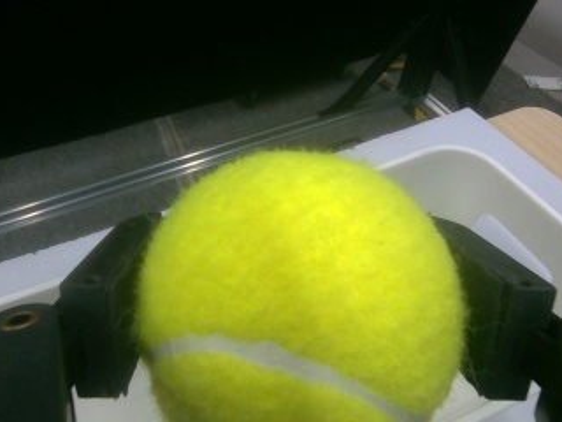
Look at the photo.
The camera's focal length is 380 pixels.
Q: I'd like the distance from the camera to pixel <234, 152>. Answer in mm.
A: 1256 millimetres.
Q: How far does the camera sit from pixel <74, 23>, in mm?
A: 808 millimetres.
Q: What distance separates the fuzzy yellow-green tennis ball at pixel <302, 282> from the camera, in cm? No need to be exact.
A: 5 centimetres.
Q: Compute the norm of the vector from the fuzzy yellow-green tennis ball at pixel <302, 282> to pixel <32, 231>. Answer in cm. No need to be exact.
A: 122 centimetres.
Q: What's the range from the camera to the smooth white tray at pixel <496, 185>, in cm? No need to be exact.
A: 18 centimetres.
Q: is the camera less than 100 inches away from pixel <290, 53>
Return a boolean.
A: True
